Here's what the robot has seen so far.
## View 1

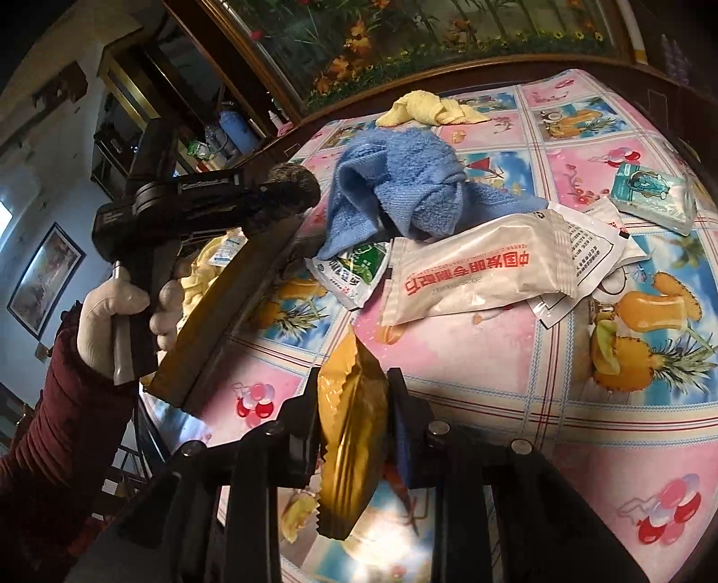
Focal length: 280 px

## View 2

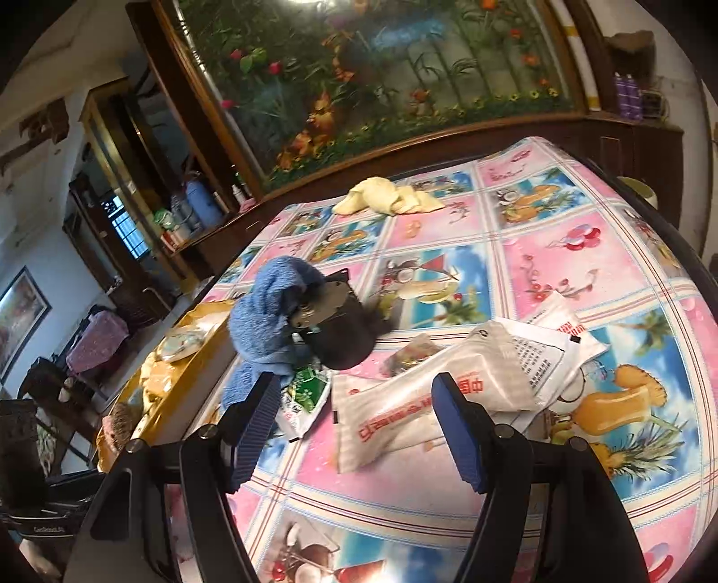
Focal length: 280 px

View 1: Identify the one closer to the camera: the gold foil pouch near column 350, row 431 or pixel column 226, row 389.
The gold foil pouch near column 350, row 431, it seems.
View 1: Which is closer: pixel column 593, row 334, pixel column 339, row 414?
Pixel column 339, row 414 is nearer the lens.
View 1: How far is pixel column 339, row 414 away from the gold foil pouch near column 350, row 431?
They're about 6 mm apart.
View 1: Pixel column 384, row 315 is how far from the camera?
It's about 178 mm away.
